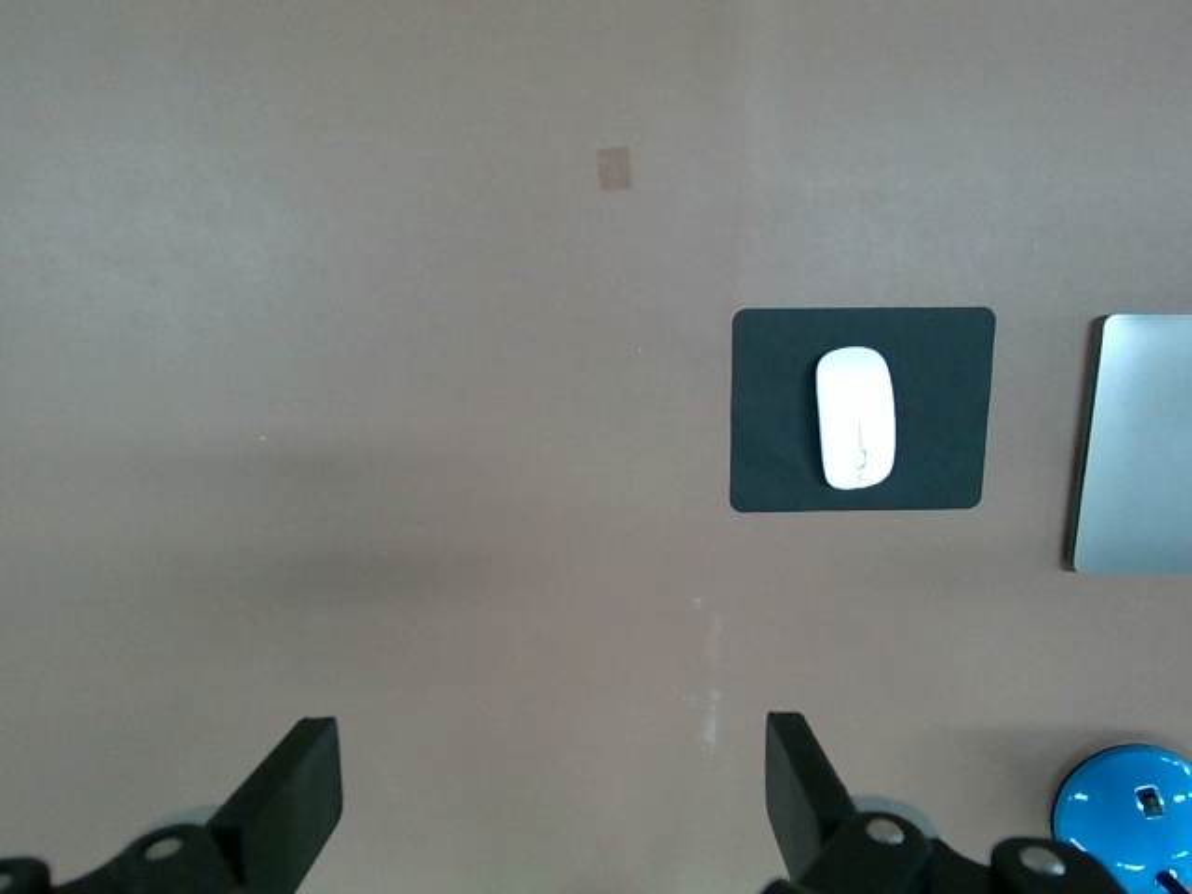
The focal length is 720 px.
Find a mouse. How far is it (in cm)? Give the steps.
Pixel: (853, 390)
Opposite edges: (851, 346), (862, 487)
Span in the image = √((862 − 851)² + (487 − 346)²) = 141 px
True span ≈ 11.0 cm
Depth = focal length × true span / span in the image = 720 × 11.0 / 141 = 56.2 cm
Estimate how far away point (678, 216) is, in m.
0.543
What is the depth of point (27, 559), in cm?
58.9
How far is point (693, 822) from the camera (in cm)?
63.9
